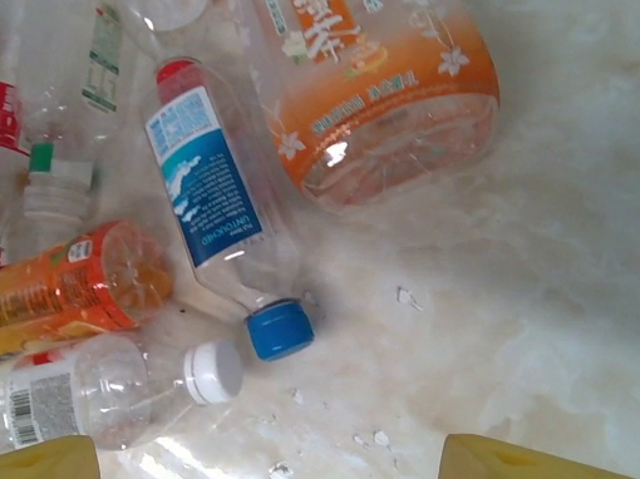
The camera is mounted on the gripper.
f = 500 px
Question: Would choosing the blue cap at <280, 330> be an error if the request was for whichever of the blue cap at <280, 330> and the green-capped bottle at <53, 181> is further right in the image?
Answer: no

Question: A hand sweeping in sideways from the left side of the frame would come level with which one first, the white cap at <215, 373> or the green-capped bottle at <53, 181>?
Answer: the green-capped bottle

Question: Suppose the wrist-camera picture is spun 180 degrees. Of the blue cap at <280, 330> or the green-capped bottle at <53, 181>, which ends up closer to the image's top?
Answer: the blue cap

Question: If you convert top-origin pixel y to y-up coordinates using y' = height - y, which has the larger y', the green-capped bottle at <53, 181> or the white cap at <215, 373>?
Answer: the green-capped bottle

